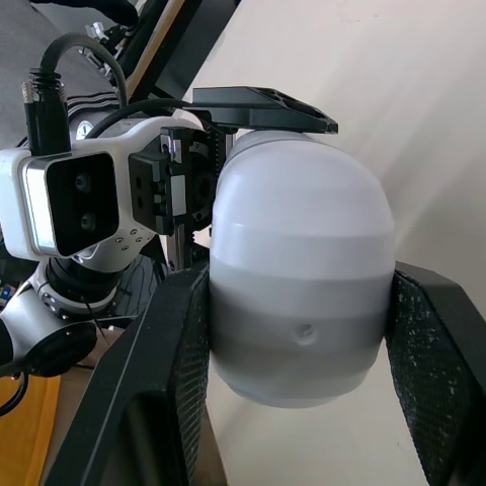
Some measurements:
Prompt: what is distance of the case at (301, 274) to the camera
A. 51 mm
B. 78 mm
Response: B

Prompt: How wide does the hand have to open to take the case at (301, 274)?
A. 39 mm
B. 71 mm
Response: A

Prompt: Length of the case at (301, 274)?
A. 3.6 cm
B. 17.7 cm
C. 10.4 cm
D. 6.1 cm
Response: D

